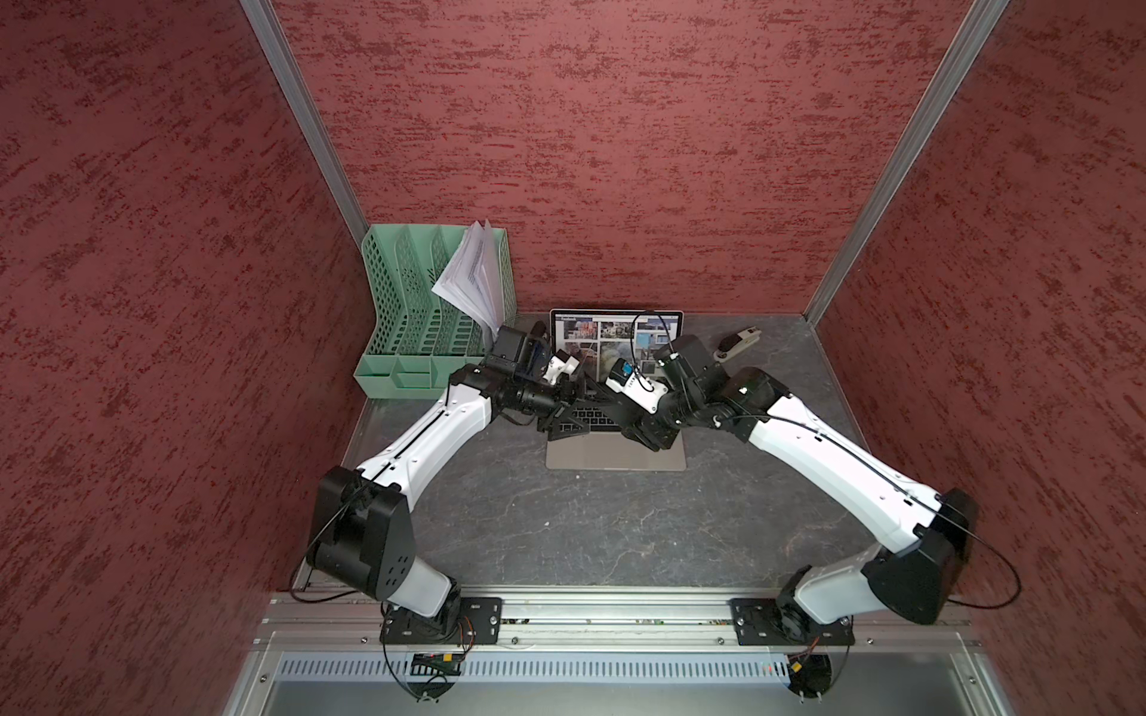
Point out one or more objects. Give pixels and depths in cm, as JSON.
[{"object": "white perforated cable duct", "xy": [770, 667], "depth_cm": 71.9}, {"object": "aluminium front rail", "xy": [647, 625], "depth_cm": 76.8}, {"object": "beige black stapler", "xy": [729, 344], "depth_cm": 111.0}, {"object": "white paper stack", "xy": [474, 278], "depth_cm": 89.3}]
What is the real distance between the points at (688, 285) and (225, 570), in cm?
112.8
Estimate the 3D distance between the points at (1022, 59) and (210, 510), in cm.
142.3
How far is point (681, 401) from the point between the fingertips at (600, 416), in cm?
19.1
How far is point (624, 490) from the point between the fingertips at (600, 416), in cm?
23.5
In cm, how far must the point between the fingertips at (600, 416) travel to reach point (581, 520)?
24.9
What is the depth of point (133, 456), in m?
0.534
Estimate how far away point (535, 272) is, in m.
1.167
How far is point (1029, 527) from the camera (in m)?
0.659
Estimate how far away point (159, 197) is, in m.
0.567
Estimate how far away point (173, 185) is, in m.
0.585
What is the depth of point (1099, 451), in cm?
57.0
